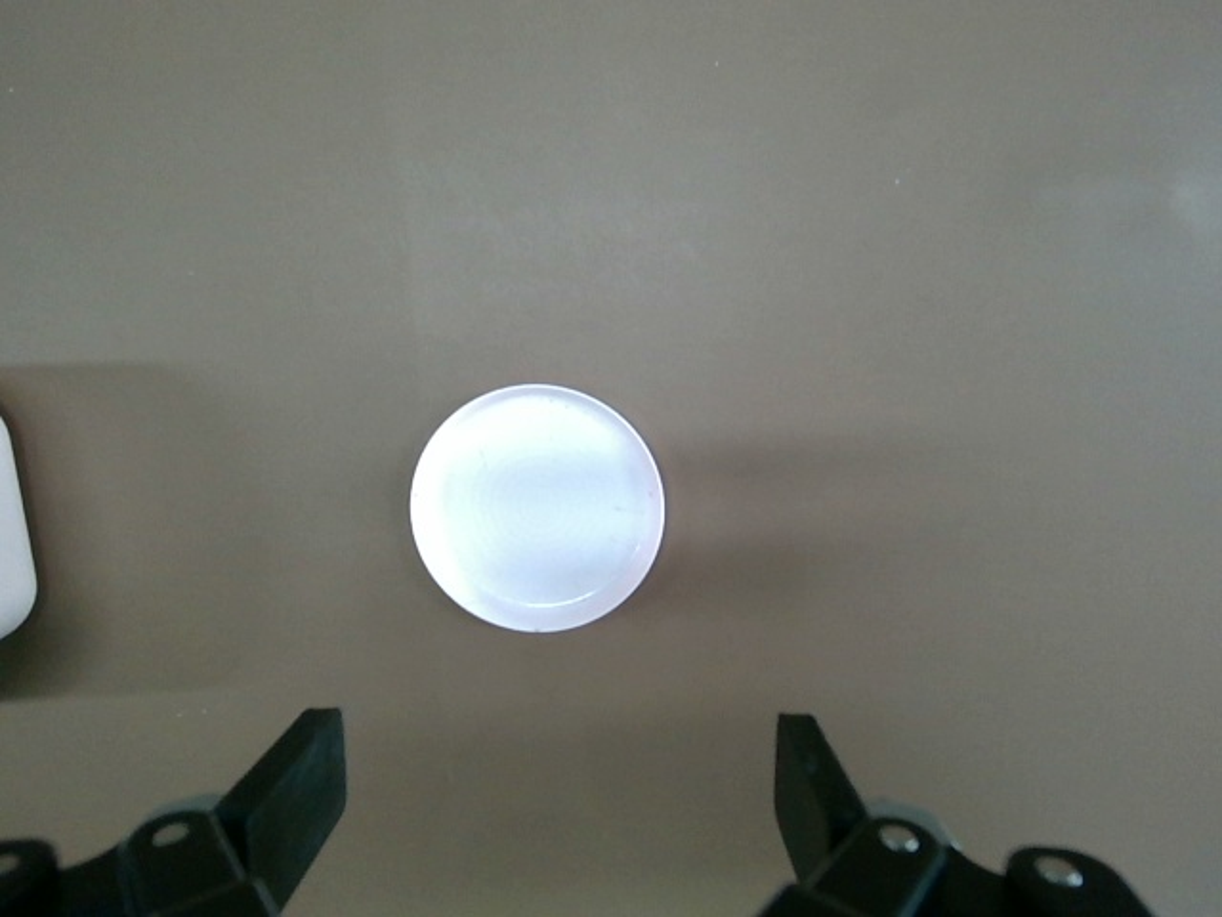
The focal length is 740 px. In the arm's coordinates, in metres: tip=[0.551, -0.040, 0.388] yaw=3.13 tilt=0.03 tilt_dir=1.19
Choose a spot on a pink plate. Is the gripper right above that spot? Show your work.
Pink plate: at (537, 505)
Spot straight below the gripper: (600, 469)
Gap right in the picture ≈ -0.049 m
Gap up in the picture ≈ -0.027 m
Picture right, in the arm's axes = (cos(yaw), sin(yaw)) = (cos(3.13), sin(3.13)) = (-1.000, 0.012)
Picture up, in the arm's axes = (-sin(yaw), cos(yaw)) = (-0.012, -1.000)
Move = gap right × picture right + gap up × picture up = -0.049 × (-1.000, 0.012) + (-0.027) × (-0.012, -1.000) = (0.049, 0.026) m
New position = tip + move = (0.551, -0.040) + (0.049, 0.026) = (0.600, -0.014) m
Length of the move = √(0.049² + 0.026²) = 0.055 m
Lined up (within 0.02 m)? 0.055 ≥ 0.02, so no
